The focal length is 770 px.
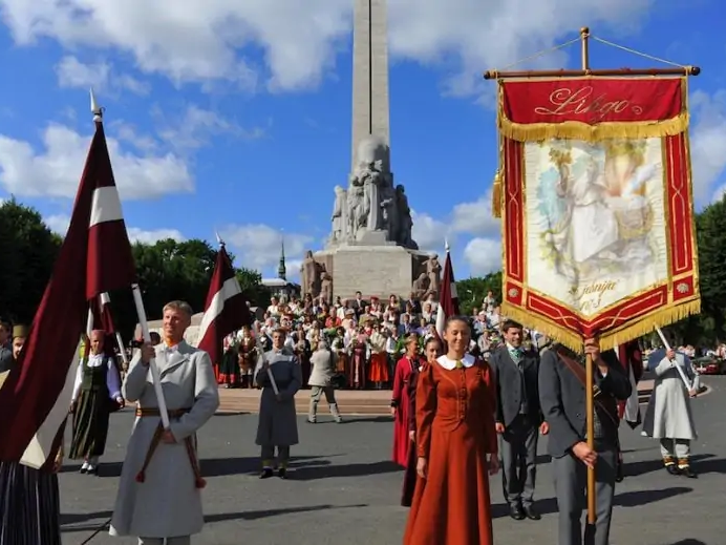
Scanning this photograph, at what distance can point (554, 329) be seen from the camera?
18.1 feet

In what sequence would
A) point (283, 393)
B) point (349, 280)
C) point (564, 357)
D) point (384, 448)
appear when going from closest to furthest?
point (564, 357) → point (283, 393) → point (384, 448) → point (349, 280)

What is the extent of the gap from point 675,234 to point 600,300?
732mm

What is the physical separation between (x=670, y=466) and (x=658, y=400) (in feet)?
2.84

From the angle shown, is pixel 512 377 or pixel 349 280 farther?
pixel 349 280

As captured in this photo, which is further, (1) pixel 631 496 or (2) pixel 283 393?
(2) pixel 283 393

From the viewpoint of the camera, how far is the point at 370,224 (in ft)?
107

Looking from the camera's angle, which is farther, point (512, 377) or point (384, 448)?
point (384, 448)

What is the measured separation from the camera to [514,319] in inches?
223

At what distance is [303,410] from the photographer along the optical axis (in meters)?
17.4

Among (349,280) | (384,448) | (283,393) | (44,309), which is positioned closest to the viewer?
(44,309)

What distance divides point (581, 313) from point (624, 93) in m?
1.69

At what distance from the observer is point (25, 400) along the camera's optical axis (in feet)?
14.4

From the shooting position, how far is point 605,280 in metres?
5.62

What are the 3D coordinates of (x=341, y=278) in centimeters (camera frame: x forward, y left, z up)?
(3169, 89, -26)

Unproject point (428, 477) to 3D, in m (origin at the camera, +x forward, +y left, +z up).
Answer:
(5.21, -0.45, -1.39)

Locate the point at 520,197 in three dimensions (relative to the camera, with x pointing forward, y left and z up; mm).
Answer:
(5803, -1197, 565)

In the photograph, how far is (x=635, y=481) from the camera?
9.10 metres

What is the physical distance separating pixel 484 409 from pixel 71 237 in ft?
9.58

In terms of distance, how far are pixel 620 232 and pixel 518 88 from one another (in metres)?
1.33

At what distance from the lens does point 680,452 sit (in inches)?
379

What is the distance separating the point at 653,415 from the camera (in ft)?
33.0

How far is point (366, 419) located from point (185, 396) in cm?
1162
